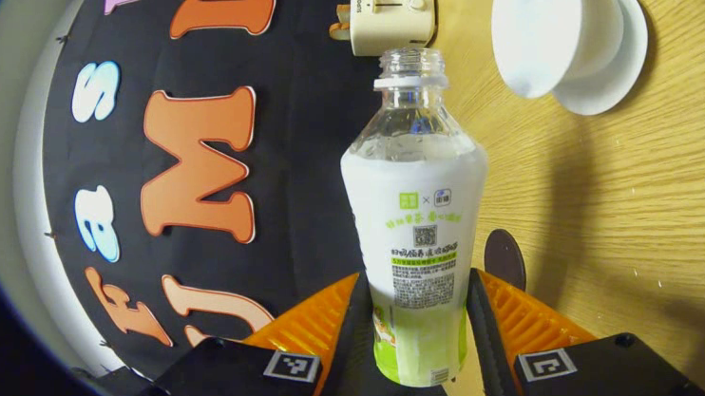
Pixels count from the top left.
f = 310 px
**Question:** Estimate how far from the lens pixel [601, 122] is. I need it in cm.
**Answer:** 11.1cm.

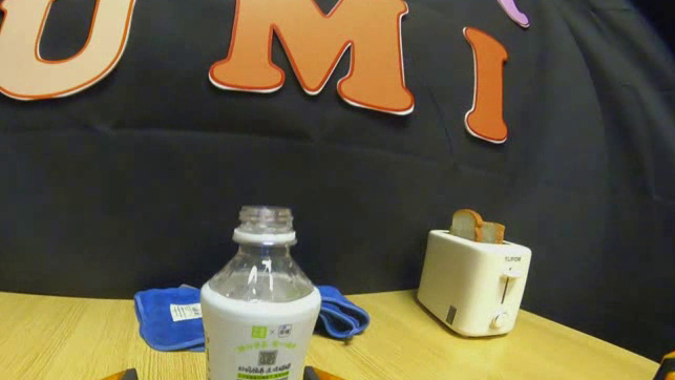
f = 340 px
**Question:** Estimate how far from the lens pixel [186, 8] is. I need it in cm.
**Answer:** 41.3cm.

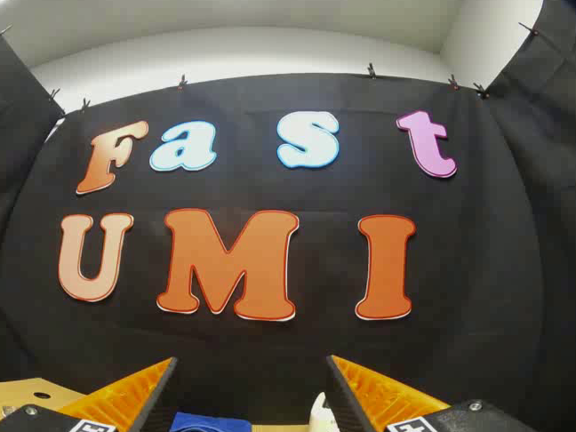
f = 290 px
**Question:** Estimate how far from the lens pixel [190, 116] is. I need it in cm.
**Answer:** 85.6cm.

